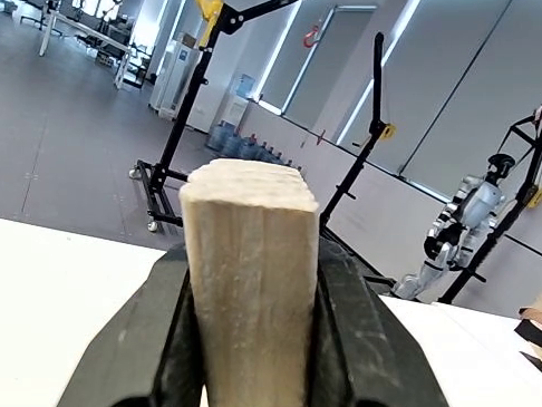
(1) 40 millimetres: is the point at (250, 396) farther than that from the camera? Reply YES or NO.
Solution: YES
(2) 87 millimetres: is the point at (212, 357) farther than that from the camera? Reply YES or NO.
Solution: NO
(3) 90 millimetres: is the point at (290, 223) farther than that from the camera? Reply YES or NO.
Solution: NO
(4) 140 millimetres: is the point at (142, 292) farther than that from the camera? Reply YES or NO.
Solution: NO
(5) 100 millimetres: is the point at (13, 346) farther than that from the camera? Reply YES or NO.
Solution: YES
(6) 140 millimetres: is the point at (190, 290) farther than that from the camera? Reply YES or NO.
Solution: NO
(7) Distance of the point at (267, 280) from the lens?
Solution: 64 millimetres
